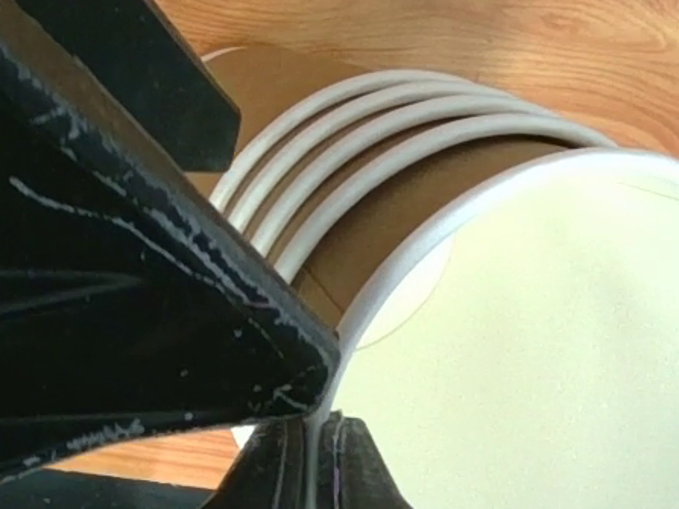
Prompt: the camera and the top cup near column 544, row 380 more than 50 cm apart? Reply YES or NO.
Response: NO

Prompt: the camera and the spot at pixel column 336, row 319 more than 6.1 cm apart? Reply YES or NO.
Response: YES

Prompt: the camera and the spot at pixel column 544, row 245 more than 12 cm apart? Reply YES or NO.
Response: YES

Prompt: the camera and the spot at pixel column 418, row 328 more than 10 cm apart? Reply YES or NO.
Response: YES

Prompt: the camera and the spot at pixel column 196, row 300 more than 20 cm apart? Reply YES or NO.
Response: NO

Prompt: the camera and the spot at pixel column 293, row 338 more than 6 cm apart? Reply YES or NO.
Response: YES

